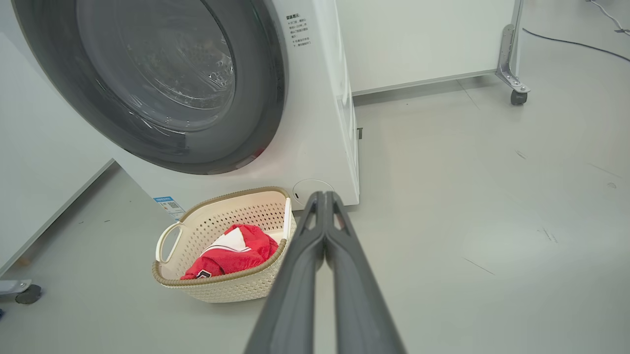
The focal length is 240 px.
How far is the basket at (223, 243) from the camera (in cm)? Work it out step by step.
Real span ≈ 24.3 cm
Endpoints: (215, 198), (234, 301)
Span in pixels = √((234 − 215)² + (301 − 198)²) = 105 px
Distance = focal length × real span / span in pixels = 240 × 24.3 / 105 = 55.5 cm
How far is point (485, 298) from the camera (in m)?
0.42
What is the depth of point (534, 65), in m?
0.99
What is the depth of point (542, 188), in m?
0.56
